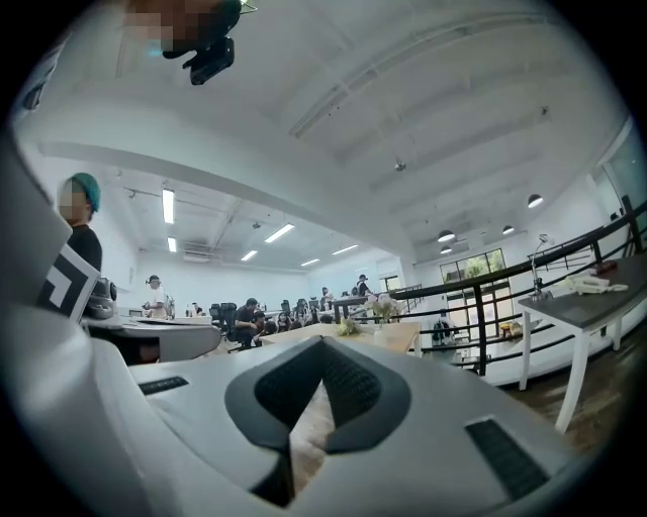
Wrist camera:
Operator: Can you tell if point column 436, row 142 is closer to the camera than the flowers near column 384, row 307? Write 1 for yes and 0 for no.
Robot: 0
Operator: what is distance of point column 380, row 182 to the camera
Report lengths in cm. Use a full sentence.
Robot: The distance from the camera to point column 380, row 182 comes out to 335 cm.
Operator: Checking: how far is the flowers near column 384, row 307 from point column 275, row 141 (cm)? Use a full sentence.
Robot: The distance from the flowers near column 384, row 307 to point column 275, row 141 is 208 cm.
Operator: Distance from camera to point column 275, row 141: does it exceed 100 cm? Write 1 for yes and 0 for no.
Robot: 1
